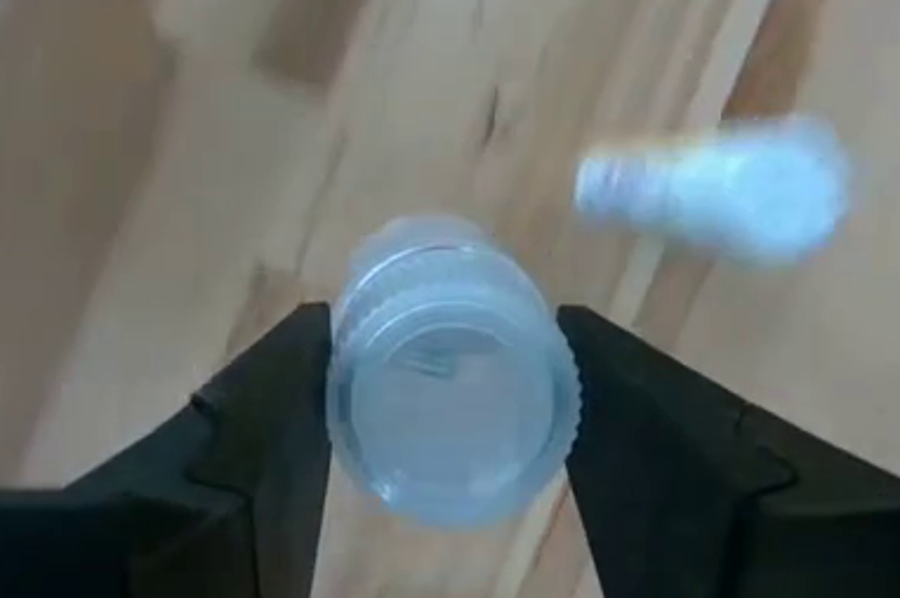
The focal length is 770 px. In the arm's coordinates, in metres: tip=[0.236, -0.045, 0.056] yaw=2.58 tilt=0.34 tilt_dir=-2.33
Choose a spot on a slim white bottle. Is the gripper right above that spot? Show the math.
Slim white bottle: pixel (717, 187)
Going straight down, the gripper lands at: (457, 344)
Offset right in the picture ~ 0.039 m
Offset up in the picture ~ 0.022 m
Picture right, in the arm's axes = (cos(yaw), sin(yaw)) = (cos(2.58), sin(2.58)) = (-0.846, 0.533)
Picture up, in the arm's axes = (-sin(yaw), cos(yaw)) = (-0.533, -0.846)
Move = offset right * picture right + offset up * picture up = 0.039 * (-0.846, 0.533) + 0.022 * (-0.533, -0.846) = (-0.045, 0.002) m
Goal = tip + move = (0.236, -0.045) + (-0.045, 0.002) = (0.191, -0.043) m
Length of the move = sqrt((-0.045)**2 + 0.002**2) = 0.045 m
Lined up (within 0.02 m)? 0.045 >= 0.02, so no
